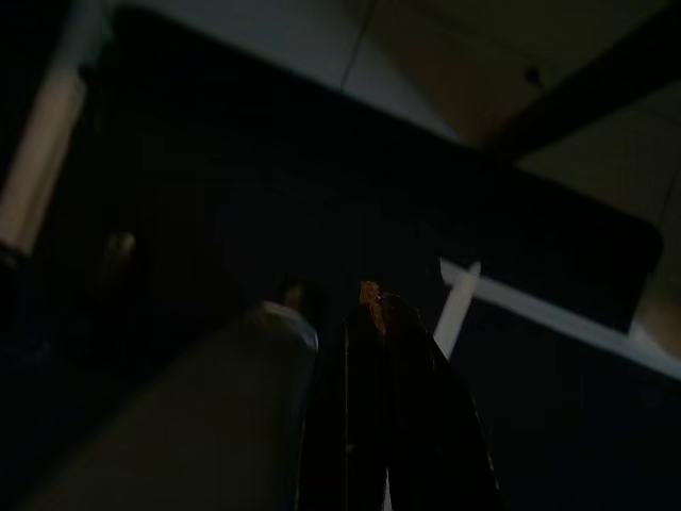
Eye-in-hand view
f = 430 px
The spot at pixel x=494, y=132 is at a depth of 26.4 in.
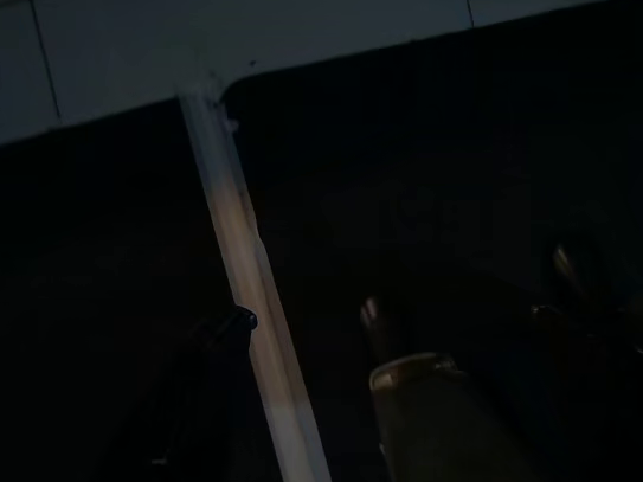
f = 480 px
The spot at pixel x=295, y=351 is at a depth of 26.1 in.
